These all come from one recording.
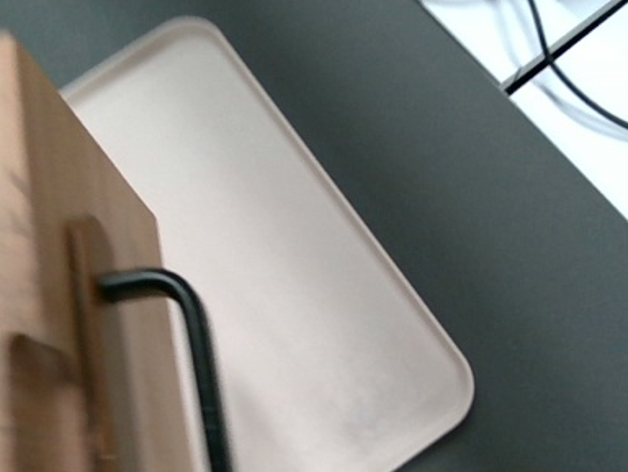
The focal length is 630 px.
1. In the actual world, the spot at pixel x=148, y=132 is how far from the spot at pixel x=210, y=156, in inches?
The distance is about 2.2 inches.
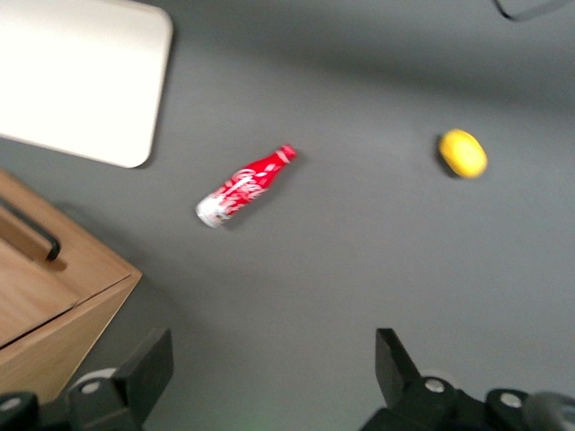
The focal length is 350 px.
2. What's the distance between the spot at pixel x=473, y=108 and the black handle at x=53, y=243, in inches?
Somewhere around 27.8 inches.
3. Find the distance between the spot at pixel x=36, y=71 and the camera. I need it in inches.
Approximately 23.7 inches.
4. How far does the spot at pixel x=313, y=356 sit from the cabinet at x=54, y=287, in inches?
About 17.7 inches apart.
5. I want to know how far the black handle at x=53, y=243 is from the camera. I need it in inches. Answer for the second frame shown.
The depth is 20.5 inches.
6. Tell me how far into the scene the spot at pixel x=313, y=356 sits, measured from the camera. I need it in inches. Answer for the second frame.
It's roughly 26.1 inches from the lens.
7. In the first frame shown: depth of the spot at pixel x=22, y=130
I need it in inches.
Looks like 6.5 inches.
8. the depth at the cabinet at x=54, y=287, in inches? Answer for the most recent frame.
The cabinet at x=54, y=287 sits about 18.7 inches away.
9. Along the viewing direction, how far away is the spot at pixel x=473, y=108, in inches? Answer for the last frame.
Looks like 22.7 inches.
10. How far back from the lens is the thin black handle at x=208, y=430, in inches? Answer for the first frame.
Around 7.3 inches.
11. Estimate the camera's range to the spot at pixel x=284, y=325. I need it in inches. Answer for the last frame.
25.8 inches.
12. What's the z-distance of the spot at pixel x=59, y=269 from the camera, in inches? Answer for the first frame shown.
Looks like 6.6 inches.
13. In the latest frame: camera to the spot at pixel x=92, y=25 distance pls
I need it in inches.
23.1 inches, roughly.
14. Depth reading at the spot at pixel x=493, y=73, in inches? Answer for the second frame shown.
It's about 22.3 inches away.
